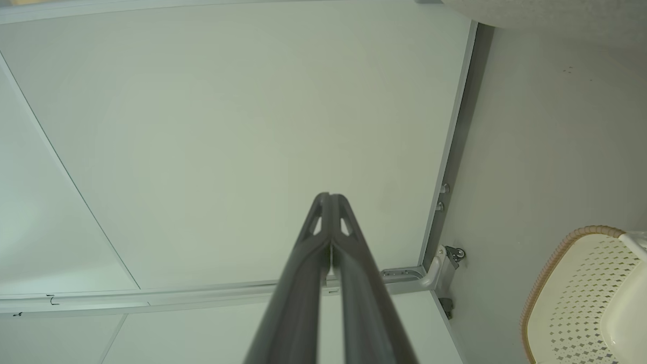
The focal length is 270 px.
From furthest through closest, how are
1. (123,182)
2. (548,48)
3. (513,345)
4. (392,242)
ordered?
(392,242), (123,182), (513,345), (548,48)

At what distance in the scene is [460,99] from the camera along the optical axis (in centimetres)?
75.7

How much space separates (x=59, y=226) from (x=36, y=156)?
0.28 metres

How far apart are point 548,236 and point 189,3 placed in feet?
3.21

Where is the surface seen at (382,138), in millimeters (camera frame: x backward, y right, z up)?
(-806, 177, 131)

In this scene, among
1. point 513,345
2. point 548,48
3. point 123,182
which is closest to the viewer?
point 548,48

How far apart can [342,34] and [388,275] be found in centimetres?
91.9

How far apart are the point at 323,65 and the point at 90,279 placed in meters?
1.24

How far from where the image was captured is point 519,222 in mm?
656

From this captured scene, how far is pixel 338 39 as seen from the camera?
658 mm

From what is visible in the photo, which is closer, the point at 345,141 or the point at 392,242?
the point at 345,141

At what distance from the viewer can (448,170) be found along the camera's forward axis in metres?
0.96

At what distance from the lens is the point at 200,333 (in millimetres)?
870

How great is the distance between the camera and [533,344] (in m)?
0.44

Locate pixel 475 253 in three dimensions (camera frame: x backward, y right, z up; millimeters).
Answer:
(-849, 490, -232)

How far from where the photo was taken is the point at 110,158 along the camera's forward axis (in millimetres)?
774

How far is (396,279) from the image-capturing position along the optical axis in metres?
1.07

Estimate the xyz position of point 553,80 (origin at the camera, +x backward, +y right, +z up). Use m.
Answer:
(-0.536, 0.481, 0.213)

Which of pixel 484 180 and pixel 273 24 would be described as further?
pixel 484 180

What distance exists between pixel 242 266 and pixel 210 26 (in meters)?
0.84

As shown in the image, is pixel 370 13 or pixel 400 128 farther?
pixel 400 128

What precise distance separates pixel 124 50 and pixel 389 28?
0.67 metres

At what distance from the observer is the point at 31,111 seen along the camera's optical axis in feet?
2.24
